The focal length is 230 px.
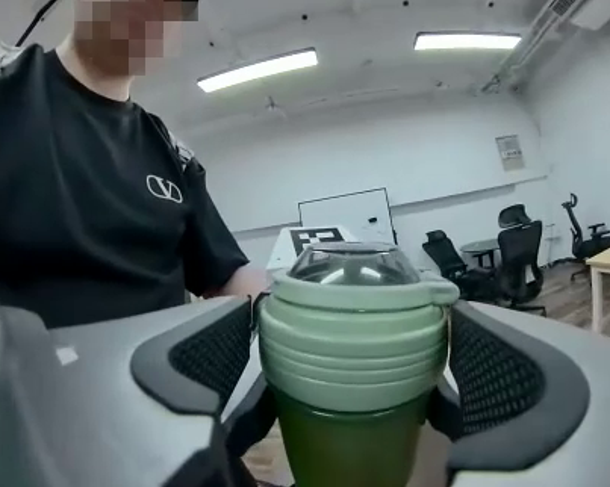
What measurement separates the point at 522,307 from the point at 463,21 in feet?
11.091

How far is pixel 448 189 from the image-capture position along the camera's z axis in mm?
2818

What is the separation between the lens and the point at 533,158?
7.770 ft

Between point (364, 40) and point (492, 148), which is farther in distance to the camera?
point (492, 148)

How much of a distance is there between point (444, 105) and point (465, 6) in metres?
1.552

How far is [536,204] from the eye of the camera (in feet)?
8.129

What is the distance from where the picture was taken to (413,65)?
229.7cm

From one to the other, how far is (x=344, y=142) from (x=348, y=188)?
0.691 m

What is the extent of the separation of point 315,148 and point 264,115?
1.016m

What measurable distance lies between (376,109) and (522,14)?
8.132 feet

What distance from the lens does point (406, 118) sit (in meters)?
2.835

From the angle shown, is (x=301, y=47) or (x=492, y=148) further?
(x=492, y=148)

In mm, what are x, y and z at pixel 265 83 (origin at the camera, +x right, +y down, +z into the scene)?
(-633, -2164, 2717)

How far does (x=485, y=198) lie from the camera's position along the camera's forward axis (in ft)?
8.938

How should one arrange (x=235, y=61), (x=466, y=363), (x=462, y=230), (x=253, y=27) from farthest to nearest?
(x=462, y=230) > (x=235, y=61) > (x=253, y=27) > (x=466, y=363)

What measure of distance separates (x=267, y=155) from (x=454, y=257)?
3137 mm

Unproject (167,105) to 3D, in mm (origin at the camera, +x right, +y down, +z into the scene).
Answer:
(-2219, -1981, 2948)

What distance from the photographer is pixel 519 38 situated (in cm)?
105.7

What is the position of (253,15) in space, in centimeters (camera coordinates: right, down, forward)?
(-65.6, -225.0, 165.0)

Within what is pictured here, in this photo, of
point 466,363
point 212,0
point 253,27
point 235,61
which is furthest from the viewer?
point 235,61

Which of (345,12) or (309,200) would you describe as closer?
(345,12)

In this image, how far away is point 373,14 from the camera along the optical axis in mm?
1586

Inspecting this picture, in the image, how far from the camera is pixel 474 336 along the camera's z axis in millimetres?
89
